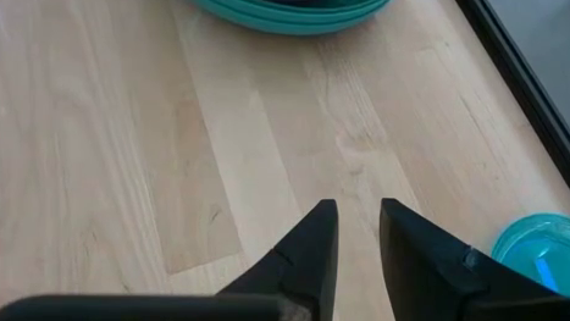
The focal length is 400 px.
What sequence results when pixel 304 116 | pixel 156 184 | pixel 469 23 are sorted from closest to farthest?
1. pixel 156 184
2. pixel 304 116
3. pixel 469 23

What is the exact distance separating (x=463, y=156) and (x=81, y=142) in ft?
0.979

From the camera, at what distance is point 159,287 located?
25.2 cm

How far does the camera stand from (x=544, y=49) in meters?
1.835

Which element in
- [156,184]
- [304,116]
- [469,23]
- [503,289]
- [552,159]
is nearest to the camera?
[503,289]

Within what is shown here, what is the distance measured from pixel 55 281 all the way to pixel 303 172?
169 mm

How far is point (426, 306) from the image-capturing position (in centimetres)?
7.1

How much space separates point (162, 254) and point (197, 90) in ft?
0.408

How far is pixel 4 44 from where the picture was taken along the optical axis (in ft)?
0.957

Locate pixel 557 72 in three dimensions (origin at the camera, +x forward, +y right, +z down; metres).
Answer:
(1.785, 1.310, -0.422)

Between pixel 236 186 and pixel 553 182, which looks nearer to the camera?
pixel 236 186

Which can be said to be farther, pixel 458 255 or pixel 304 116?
pixel 304 116

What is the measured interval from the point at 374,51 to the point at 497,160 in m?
0.150

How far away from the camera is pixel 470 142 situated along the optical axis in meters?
0.345

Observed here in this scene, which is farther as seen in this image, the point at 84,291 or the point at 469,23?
the point at 469,23

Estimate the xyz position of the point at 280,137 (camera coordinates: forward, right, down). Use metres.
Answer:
(0.309, -0.003, -0.018)

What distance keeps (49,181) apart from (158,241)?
78mm

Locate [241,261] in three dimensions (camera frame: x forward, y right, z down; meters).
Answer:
(0.267, -0.028, 0.066)

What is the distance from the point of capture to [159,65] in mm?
312

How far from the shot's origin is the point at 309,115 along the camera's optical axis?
12.69 inches

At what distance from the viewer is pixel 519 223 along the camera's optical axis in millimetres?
312

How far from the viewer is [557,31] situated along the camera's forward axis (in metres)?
1.917

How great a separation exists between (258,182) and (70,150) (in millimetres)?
126
